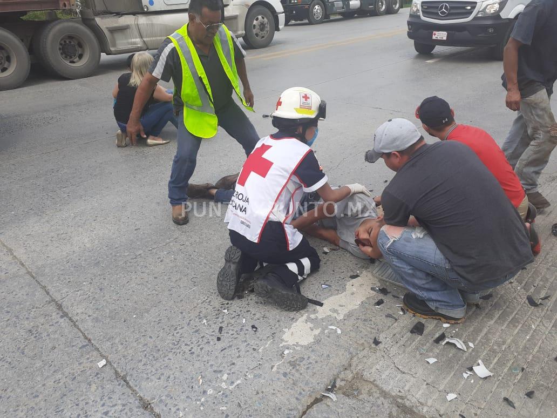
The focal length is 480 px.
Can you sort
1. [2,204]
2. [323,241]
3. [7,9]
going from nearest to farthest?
1. [323,241]
2. [2,204]
3. [7,9]

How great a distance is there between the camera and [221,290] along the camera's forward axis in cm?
316

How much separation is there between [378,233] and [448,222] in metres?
0.56

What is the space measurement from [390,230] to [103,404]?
185 centimetres

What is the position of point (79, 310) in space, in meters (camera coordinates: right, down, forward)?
(-1.31, 0.67, 3.15)

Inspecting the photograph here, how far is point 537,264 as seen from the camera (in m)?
3.40

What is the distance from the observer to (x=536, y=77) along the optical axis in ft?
12.7

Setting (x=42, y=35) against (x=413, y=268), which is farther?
(x=42, y=35)

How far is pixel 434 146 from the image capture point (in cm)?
271

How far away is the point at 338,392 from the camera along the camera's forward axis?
2447 millimetres

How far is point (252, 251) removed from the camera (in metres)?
3.16

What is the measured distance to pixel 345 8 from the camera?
58.9 feet

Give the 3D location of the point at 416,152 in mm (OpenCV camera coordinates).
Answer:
(797, -329, 2760)

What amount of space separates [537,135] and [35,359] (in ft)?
13.4

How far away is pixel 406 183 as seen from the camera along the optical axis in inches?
105

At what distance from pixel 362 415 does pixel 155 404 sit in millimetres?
1036

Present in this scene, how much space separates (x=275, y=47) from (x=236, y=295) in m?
10.9

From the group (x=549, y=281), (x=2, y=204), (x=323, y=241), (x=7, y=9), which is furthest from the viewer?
(x=7, y=9)

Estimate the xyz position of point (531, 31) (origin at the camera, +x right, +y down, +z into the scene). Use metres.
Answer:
(1.96, -1.37, 3.69)

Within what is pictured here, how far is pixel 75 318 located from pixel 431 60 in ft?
31.2

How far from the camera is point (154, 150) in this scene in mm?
6137

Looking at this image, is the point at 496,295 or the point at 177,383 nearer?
the point at 177,383

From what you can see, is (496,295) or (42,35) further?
(42,35)
